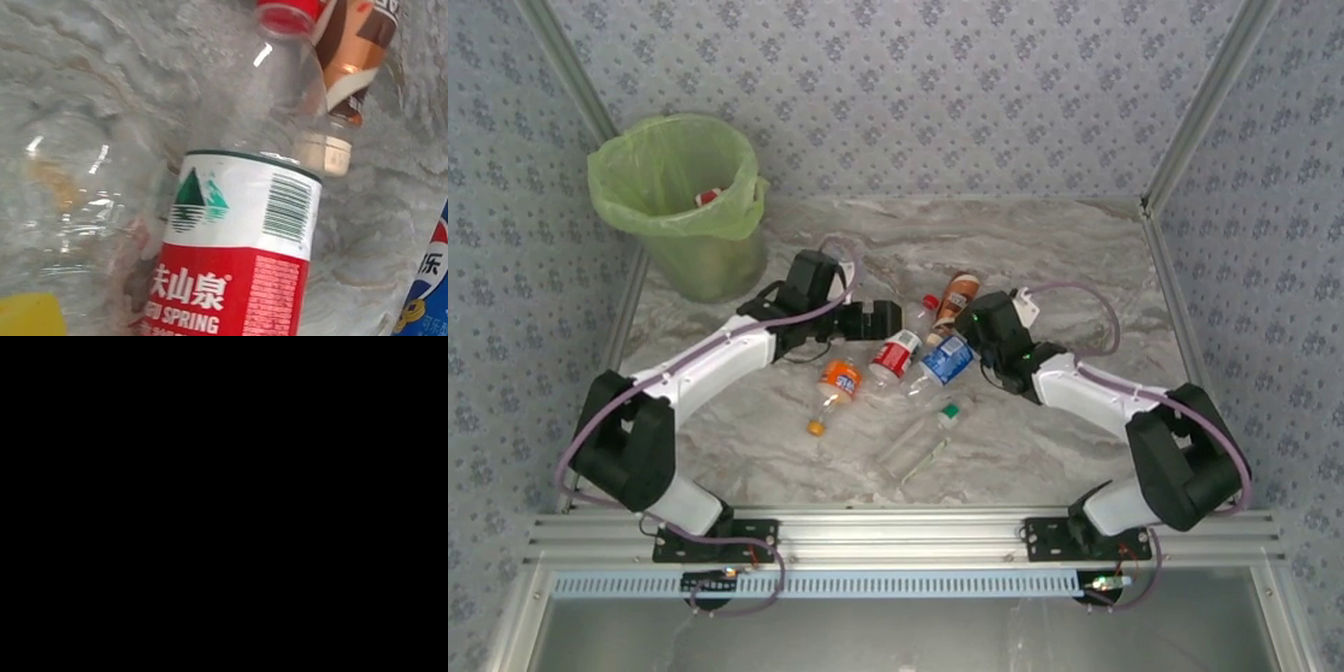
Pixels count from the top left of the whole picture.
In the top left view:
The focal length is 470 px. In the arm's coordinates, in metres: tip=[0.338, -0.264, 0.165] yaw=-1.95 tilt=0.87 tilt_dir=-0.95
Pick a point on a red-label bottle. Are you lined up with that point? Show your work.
Red-label bottle: at (226, 275)
Spot straight below the gripper: (121, 288)
Offset right in the picture ≈ 0.026 m
Offset up in the picture ≈ 0.007 m
Picture right, in the arm's axes = (cos(yaw), sin(yaw)) = (cos(-1.95), sin(-1.95)) = (-0.370, -0.929)
Picture up, in the arm's axes = (-sin(yaw), cos(yaw)) = (0.929, -0.370)
Move = offset right × picture right + offset up × picture up = 0.026 × (-0.370, -0.929) + 0.007 × (0.929, -0.370) = (-0.003, -0.027) m
New position = tip + move = (0.338, -0.264) + (-0.003, -0.027) = (0.335, -0.291) m
Length of the move = √((-0.003)² + (-0.027)²) = 0.027 m
Lined up (within 0.02 m)? 0.027 ≥ 0.02, so no
